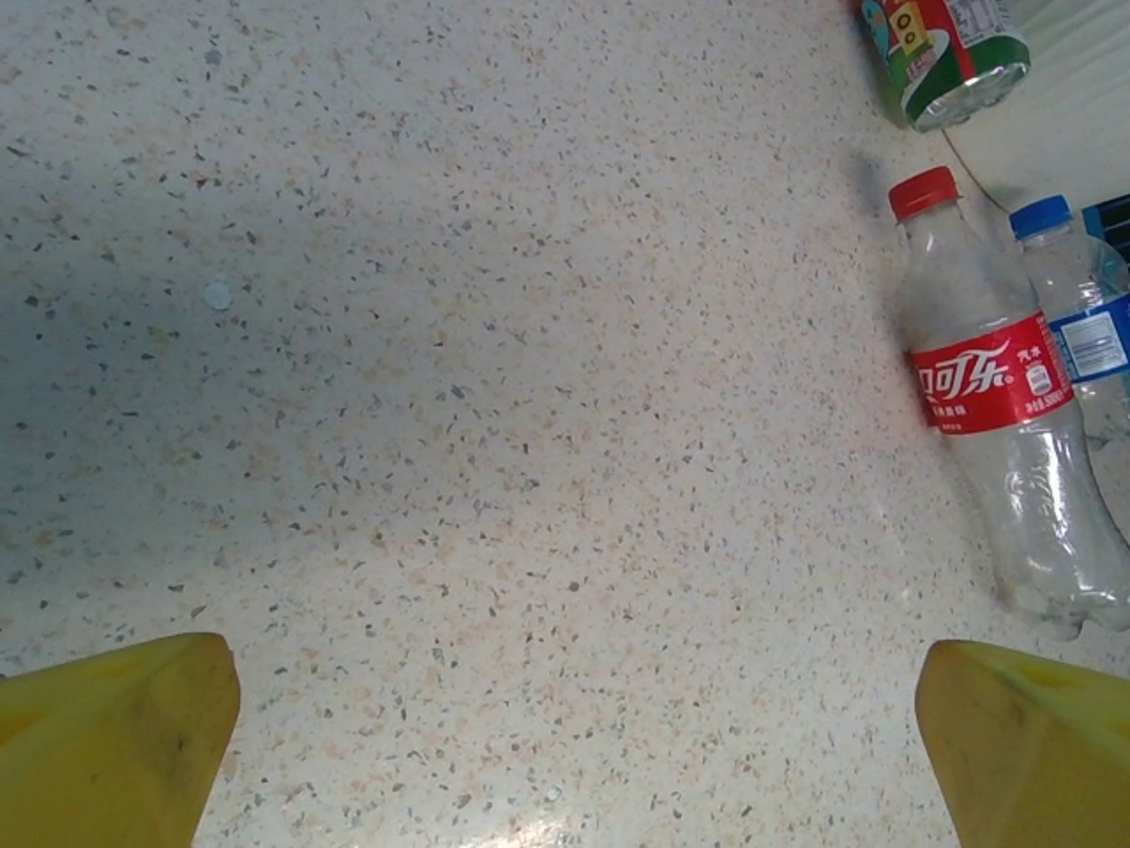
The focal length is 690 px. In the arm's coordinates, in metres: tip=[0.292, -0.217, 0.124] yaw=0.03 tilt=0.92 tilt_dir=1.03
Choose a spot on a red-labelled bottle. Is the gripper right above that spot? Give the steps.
Red-labelled bottle: pixel (989, 426)
Where the gripper would land: (334, 639)
Gap right in the picture ≈ 0.291 m
Gap up in the picture ≈ 0.092 m
Picture right, in the arm's axes = (cos(yaw), sin(yaw)) = (cos(0.03), sin(0.03)) = (1.000, 0.030)
Picture up, in the arm's axes = (-sin(yaw), cos(yaw)) = (-0.030, 1.000)
Move = gap right · picture right + gap up · picture up = 0.291 · (1.000, 0.030) + 0.092 · (-0.030, 1.000) = (0.288, 0.101) m
Goal = tip + move = (0.292, -0.217) + (0.288, 0.101) = (0.580, -0.116) m
Distance to move = √(0.288² + 0.101²) = 0.305 m
Lined up (within 0.02 m)? 0.305 ≥ 0.02, so no
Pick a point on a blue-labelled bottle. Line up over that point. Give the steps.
Blue-labelled bottle: pixel (1081, 318)
Where the gripper would land: (334, 639)
Gap right in the picture ≈ 0.409 m
Gap up in the picture ≈ 0.174 m
Picture right, in the arm's axes = (cos(yaw), sin(yaw)) = (cos(0.03), sin(0.03)) = (1.000, 0.030)
Picture up, in the arm's axes = (-sin(yaw), cos(yaw)) = (-0.030, 1.000)
Move = gap right · picture right + gap up · picture up = 0.409 · (1.000, 0.030) + 0.174 · (-0.030, 1.000) = (0.404, 0.186) m
Goal = tip + move = (0.292, -0.217) + (0.404, 0.186) = (0.696, -0.031) m
Distance to move = √(0.404² + 0.186²) = 0.445 m
Lined up before the move (within 0.02 m)? 0.445 ≥ 0.02, so no
